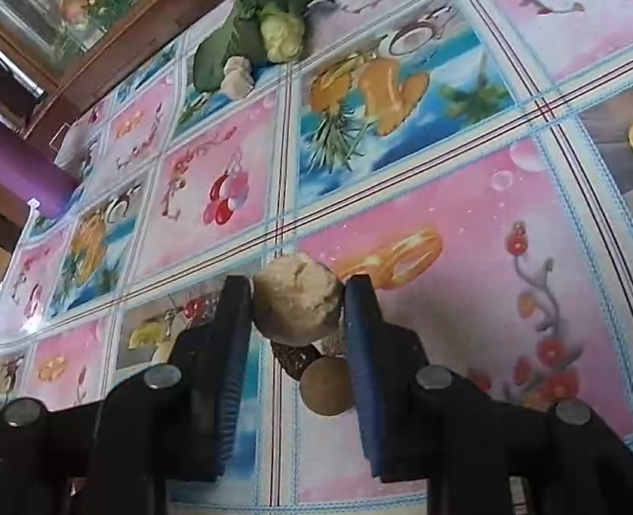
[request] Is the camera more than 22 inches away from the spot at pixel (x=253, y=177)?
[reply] Nope
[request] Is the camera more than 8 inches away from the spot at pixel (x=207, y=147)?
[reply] Yep
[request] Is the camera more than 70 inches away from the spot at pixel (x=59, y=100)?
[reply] Nope
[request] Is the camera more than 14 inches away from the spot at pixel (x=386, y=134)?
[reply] Nope
